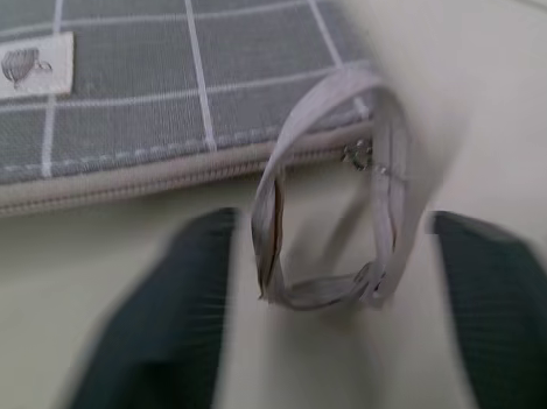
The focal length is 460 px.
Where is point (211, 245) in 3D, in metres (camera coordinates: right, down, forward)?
(-0.011, 0.007, 0.085)

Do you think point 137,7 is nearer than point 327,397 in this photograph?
No

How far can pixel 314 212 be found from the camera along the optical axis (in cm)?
12.1

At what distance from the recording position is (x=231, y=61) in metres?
0.13

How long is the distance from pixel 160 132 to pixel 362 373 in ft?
0.24

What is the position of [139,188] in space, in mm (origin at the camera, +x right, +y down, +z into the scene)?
(-32, -4, 112)

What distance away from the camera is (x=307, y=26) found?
140mm

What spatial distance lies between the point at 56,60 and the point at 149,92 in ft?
0.11

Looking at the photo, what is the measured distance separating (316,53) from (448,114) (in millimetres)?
42

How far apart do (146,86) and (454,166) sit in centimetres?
8.5

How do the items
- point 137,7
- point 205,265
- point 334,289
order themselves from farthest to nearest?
1. point 137,7
2. point 334,289
3. point 205,265

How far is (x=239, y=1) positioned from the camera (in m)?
0.15

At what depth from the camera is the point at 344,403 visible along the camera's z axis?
0.09 meters

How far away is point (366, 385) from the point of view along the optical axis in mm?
94

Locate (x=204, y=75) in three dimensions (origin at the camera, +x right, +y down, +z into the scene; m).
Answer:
(-0.019, -0.036, 0.127)

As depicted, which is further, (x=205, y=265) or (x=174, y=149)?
(x=174, y=149)

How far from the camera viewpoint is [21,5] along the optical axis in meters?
0.15

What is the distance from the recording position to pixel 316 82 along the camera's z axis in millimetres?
125

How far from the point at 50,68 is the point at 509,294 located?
0.13 metres

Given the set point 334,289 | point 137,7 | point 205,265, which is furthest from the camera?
point 137,7

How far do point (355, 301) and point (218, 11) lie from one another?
3.95 inches

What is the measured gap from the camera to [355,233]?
116 mm
